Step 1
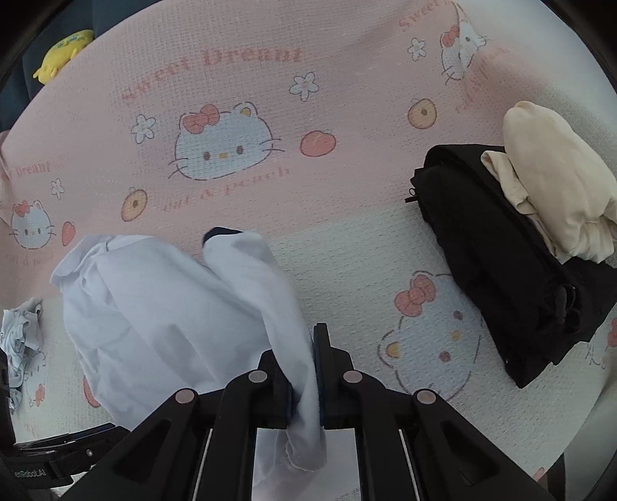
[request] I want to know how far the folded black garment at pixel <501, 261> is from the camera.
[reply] approx. 13.8 cm
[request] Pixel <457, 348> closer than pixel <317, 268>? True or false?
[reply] true
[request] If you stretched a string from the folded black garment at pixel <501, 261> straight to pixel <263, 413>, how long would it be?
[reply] approx. 18.4 cm
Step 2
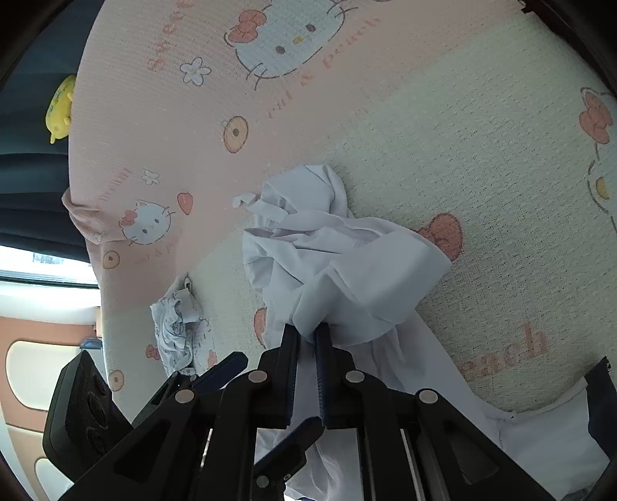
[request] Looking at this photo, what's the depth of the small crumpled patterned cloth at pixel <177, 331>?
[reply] approx. 40.5 cm
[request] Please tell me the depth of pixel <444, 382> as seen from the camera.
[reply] approx. 11.9 cm
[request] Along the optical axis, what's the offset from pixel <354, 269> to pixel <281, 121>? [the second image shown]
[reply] approx. 16.3 cm
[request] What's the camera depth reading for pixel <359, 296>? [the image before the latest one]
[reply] approx. 22.0 cm
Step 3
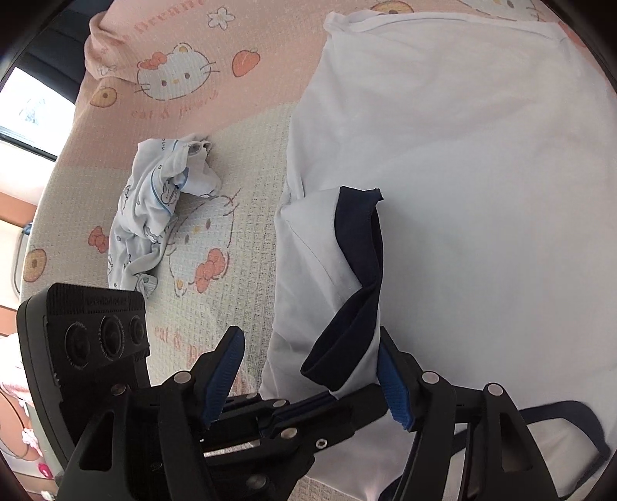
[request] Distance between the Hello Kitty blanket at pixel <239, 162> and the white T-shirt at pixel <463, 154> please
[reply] approx. 21.9 cm
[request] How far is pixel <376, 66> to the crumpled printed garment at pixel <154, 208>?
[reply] approx. 26.4 cm
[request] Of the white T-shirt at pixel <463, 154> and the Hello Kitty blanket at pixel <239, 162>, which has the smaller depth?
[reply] the white T-shirt
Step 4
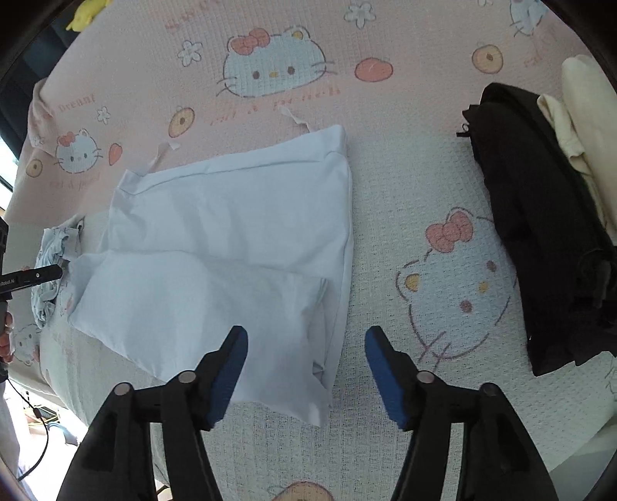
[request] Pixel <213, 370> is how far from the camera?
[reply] approx. 7.8 cm
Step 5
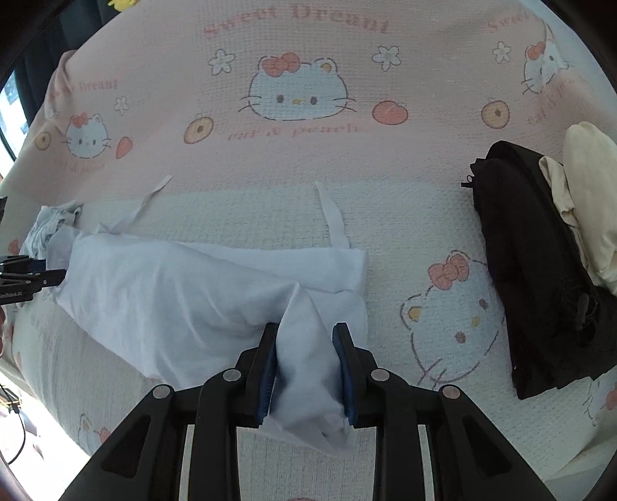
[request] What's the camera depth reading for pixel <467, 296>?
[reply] approx. 18.4 cm
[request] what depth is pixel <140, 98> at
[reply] approx. 33.1 cm
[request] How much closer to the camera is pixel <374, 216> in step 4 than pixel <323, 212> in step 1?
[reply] 9.9 cm
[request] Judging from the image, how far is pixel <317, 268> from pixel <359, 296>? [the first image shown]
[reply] approx. 5.3 cm
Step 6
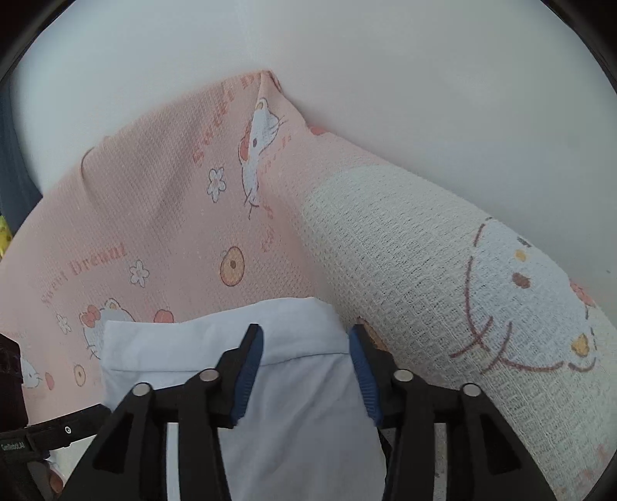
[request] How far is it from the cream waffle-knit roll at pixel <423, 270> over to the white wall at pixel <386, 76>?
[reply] approx. 22.3 cm
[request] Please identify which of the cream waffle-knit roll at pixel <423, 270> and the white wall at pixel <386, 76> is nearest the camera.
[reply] the cream waffle-knit roll
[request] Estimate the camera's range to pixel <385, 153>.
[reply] approx. 25.8 cm
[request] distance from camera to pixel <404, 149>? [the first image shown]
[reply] approx. 35.7 cm
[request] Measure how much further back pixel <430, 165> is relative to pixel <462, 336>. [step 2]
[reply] approx. 2.1 cm
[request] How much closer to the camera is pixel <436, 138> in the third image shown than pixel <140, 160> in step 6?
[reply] 21.8 cm
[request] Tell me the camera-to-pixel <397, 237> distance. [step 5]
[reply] approx. 22.4 cm
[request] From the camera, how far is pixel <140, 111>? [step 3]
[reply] approx. 33.0 cm
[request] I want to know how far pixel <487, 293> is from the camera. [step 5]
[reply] approx. 18.2 cm
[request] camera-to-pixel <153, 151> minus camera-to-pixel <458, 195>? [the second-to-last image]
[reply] approx. 13.0 cm
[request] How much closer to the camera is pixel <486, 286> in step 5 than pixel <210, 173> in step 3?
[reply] 5.4 cm
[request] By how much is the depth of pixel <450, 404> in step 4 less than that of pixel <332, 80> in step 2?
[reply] 16.0 cm
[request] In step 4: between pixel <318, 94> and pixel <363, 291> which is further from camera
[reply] pixel <318, 94>
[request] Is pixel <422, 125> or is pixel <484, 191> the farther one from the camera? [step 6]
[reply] pixel <422, 125>
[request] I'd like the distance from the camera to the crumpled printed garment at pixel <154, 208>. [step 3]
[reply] approx. 20.1 cm
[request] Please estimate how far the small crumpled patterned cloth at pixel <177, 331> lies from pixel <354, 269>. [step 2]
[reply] approx. 41.5 cm
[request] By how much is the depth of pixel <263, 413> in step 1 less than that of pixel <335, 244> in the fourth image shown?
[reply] 11.9 cm
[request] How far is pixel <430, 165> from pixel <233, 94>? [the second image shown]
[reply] approx. 35.0 cm
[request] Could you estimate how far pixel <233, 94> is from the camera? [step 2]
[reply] approx. 31.3 cm
